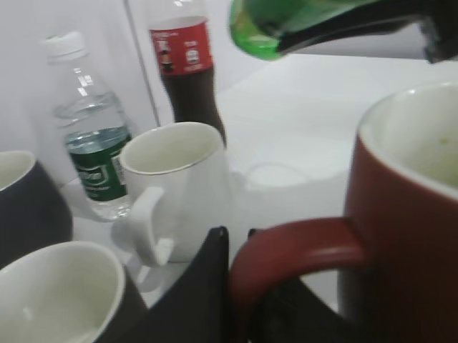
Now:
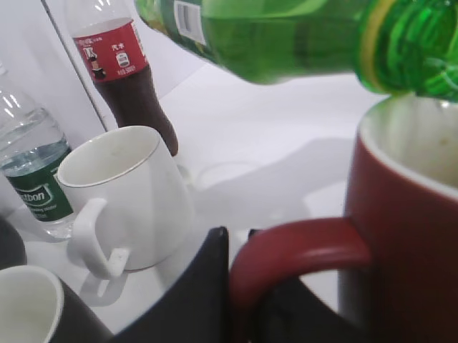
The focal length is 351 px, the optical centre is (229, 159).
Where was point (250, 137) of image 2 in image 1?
[301, 150]
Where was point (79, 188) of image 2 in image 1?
[141, 175]
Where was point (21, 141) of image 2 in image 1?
[86, 120]
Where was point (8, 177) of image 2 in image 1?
[71, 153]
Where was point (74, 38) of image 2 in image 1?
[151, 30]
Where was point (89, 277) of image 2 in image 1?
[131, 262]
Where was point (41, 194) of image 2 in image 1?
[98, 174]
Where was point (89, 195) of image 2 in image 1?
[148, 183]
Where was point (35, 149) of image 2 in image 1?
[99, 131]
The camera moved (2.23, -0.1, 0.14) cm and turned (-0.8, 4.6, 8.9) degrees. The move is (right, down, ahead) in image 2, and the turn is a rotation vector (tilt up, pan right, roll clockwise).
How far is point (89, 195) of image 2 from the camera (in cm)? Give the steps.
Match in image 1: (148, 183)
Lens distortion: small
With the camera's turn undone = (148, 183) rotated by (0.8, -4.6, -8.9) degrees = (122, 193)
Shift in x = 122 - 89 = 33 px
Pixels from centre = 122 - 229 = -107 px
Depth = (focal length * move right - pixels from centre * move ahead) / shift = (351 * 2.23 - (-107) * 0.14) / 33 = (782.73 - (-14.98)) / 33 = 797.71 / 33 = 24.2 cm
